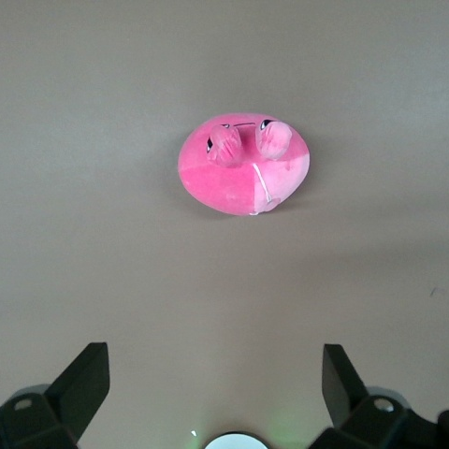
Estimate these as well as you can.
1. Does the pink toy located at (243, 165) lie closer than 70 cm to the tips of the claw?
Yes
